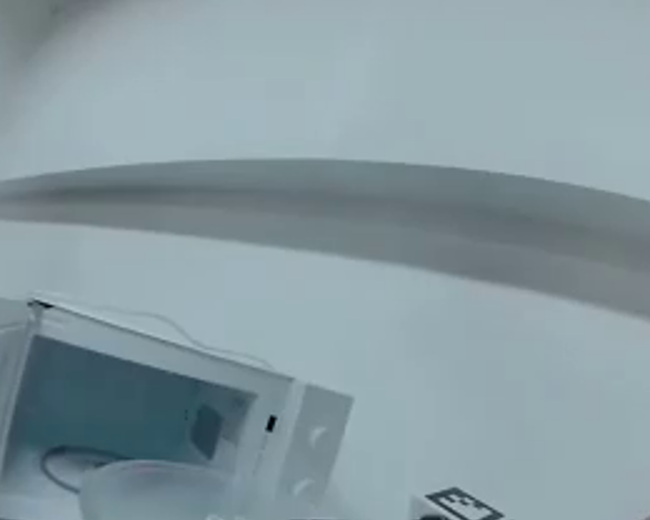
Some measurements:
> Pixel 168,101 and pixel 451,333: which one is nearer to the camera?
pixel 451,333
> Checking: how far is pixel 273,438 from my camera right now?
roughly 469 mm
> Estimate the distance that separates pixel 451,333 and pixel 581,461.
roughly 367 mm
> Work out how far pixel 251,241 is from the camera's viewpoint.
roughly 1051 mm
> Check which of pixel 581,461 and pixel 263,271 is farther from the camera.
pixel 263,271
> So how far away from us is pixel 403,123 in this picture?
roughly 818 mm
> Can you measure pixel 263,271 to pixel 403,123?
roughly 499 mm
